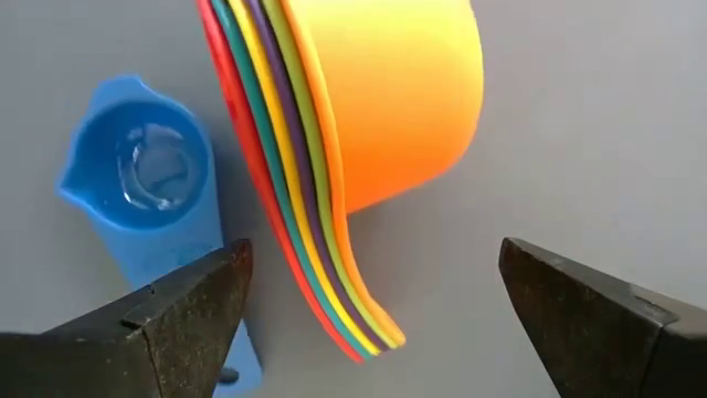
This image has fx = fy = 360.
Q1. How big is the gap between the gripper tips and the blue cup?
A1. approx 9.7 cm

